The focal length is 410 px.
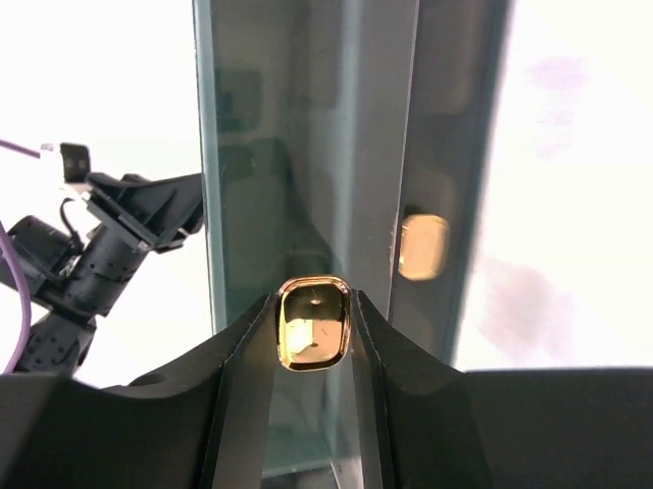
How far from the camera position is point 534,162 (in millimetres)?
202

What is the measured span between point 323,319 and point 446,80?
17.0 cm

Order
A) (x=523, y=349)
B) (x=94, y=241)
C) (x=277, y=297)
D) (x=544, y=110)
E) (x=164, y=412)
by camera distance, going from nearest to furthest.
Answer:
(x=164, y=412) < (x=277, y=297) < (x=544, y=110) < (x=523, y=349) < (x=94, y=241)

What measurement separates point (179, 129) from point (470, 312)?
57.6cm

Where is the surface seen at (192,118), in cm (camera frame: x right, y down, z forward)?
(-22.4, -21.3, 66.2)

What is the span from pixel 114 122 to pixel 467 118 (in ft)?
1.920

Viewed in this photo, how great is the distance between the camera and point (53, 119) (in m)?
0.605

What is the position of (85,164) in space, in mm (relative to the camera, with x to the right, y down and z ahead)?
(-229, -78, 376)

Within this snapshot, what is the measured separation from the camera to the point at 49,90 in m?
0.592

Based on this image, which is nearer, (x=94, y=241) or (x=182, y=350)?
(x=94, y=241)

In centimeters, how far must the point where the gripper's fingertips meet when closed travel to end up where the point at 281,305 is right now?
1.6

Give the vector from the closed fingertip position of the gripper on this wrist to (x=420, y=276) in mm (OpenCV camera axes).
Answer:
(67, 0, 123)

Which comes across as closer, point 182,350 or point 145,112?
point 145,112

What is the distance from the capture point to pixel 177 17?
2.004ft

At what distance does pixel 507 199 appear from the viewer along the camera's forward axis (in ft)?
0.728

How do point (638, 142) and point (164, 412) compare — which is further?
point (638, 142)

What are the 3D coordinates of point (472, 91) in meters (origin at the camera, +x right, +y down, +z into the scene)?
(0.085, -0.092, 0.237)

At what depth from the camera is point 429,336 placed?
0.292m

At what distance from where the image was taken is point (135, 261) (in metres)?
0.416

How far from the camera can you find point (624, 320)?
15.9cm

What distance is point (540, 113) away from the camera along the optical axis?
19.6cm

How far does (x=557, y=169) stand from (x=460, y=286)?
0.105 metres

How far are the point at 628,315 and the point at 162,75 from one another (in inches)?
26.55

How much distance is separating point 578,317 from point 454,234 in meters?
0.099

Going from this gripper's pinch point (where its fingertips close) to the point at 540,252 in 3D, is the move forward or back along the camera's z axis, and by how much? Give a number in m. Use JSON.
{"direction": "forward", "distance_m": 0.052}

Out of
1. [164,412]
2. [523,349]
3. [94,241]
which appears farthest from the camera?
[94,241]

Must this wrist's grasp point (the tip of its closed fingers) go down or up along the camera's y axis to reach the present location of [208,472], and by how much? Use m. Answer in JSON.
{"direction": "down", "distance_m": 0.017}
